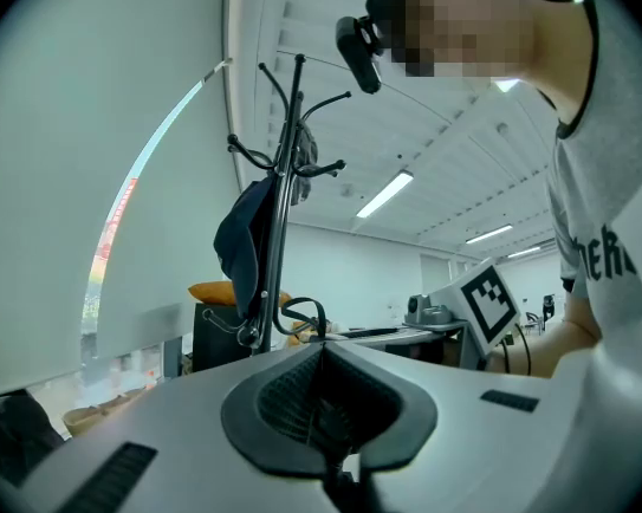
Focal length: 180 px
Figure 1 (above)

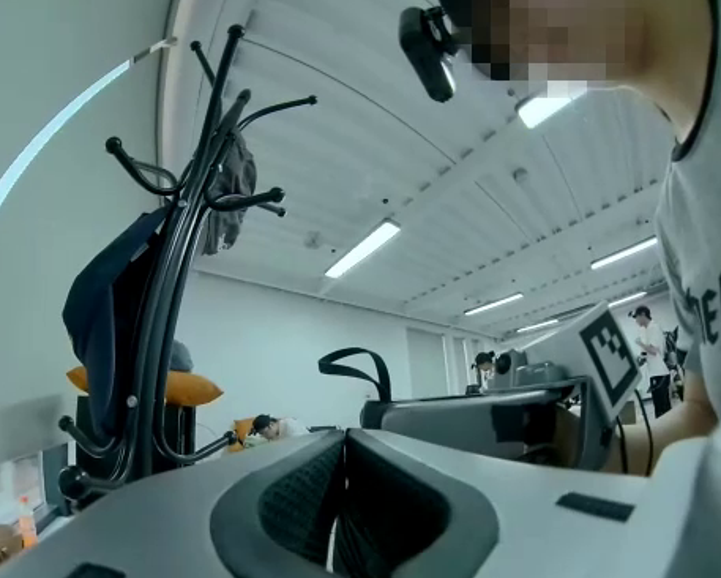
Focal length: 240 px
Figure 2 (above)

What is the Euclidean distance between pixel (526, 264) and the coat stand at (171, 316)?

4360 millimetres

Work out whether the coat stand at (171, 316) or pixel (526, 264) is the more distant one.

pixel (526, 264)

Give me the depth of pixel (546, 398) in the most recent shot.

107 millimetres

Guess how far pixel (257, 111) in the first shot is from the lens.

1413 millimetres

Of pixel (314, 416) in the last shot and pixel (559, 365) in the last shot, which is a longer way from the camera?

pixel (314, 416) in the last shot

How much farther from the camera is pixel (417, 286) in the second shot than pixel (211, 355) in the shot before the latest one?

3503 millimetres

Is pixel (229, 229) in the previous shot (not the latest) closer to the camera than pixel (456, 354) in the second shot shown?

yep

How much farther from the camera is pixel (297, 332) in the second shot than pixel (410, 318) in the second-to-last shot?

3358 millimetres

